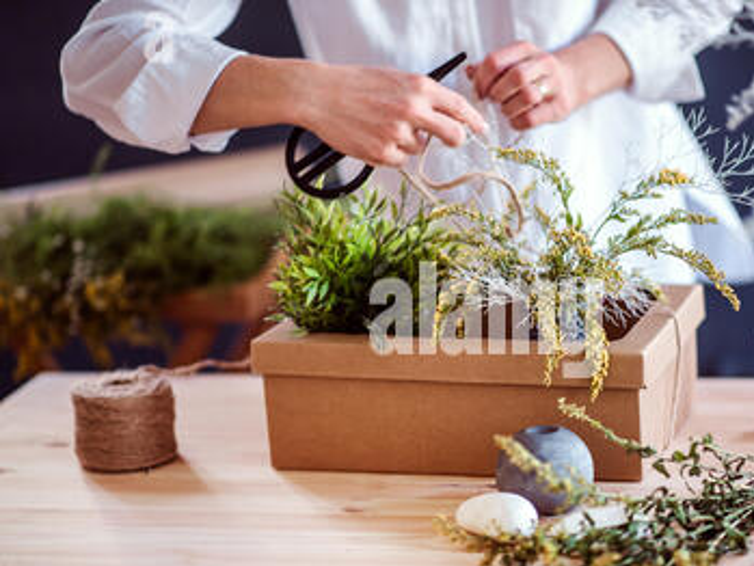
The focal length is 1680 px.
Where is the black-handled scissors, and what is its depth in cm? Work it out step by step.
Position in the image: (333, 156)
Opposite edges: (294, 182), (465, 59)
Span in pixels = √((465 - 294)² + (182 - 59)²) = 211 px
Actual span ≈ 16.9 cm
Distance = focal length · actual span / span in pixels = 1680 · 16.9 / 211 = 134.6 cm
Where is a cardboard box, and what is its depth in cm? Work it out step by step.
Position in the image: (463, 398)
Opposite edges: (268, 411), (692, 381)
Span in pixels = √((692 - 268)² + (411 - 381)²) = 425 px
Actual span ≈ 32.5 cm
Distance = focal length · actual span / span in pixels = 1680 · 32.5 / 425 = 128.5 cm
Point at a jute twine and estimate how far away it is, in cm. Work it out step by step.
Position in the image: (130, 418)
Opposite edges: (74, 450), (247, 359)
Span in pixels = √((247 - 74)² + (450 - 359)²) = 195 px
Actual span ≈ 15.3 cm
Distance = focal length · actual span / span in pixels = 1680 · 15.3 / 195 = 131.8 cm
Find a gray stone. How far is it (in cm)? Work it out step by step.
Position in the image: (551, 454)
Opposite edges: (502, 491), (582, 439)
Span in pixels = √((582 - 502)² + (491 - 439)²) = 95 px
Actual span ≈ 6.7 cm
Distance = focal length · actual span / span in pixels = 1680 · 6.7 / 95 = 118.5 cm
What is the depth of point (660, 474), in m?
1.272
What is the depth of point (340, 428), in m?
1.306
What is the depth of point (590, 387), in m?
1.235
